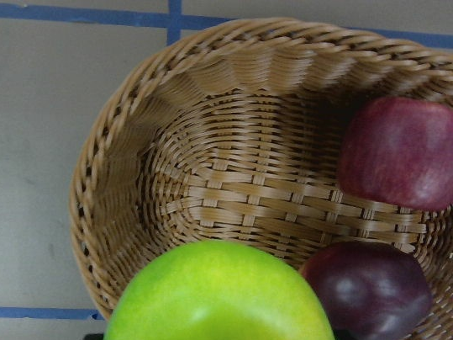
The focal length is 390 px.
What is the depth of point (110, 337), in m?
0.13
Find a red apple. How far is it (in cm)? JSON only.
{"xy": [398, 151], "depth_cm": 23.6}
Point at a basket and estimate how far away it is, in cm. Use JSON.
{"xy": [168, 168], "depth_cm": 29.6}
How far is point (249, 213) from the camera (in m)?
0.31
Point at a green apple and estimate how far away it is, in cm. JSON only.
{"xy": [222, 332], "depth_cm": 12.6}
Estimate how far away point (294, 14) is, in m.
0.29
